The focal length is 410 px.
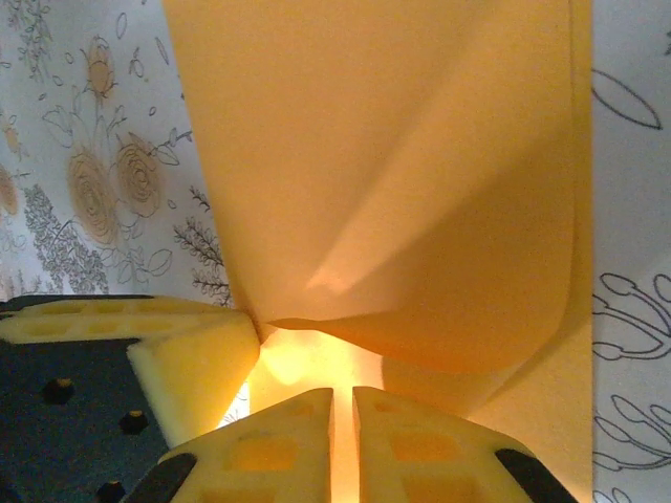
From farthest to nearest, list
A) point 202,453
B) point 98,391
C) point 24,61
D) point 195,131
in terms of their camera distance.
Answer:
point 24,61
point 195,131
point 98,391
point 202,453

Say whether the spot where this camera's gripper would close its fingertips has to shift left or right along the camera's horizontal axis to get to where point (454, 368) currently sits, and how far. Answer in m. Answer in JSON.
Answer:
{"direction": "right", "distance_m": 0.024}

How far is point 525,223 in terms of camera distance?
0.241ft

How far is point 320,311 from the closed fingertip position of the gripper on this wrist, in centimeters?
2.6

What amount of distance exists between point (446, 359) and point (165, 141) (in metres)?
0.106

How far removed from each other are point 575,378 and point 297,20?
9.3 cm

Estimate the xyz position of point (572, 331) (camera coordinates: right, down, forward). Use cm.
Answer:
(4.3, 1.5, 7.4)

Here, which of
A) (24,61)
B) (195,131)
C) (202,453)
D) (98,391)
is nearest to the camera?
(202,453)

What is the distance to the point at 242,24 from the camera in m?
0.098

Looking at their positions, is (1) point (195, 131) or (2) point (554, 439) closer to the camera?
(2) point (554, 439)

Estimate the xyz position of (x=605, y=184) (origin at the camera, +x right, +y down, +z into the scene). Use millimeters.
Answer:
(43, -11, 65)

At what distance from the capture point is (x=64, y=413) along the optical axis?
88mm

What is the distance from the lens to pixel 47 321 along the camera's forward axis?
0.104 metres

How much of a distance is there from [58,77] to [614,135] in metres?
0.188

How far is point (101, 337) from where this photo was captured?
3.74 inches

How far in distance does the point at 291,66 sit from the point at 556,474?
0.343 ft

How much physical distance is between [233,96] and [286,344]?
0.231 ft

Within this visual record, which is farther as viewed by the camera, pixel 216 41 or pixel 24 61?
pixel 24 61

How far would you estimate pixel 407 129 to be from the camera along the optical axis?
81 millimetres

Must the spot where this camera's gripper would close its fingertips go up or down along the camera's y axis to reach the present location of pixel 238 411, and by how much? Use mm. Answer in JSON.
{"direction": "down", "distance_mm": 23}

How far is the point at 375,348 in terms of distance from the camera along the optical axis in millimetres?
102

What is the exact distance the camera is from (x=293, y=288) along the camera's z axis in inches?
4.48

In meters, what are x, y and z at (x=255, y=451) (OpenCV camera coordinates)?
(-0.015, 0.035, 0.071)

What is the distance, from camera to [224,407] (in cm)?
11.2

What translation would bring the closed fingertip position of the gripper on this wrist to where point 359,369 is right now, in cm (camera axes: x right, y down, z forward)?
(0.4, -0.5, 1.4)

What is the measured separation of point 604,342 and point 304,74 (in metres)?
0.081

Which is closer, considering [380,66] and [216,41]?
[380,66]
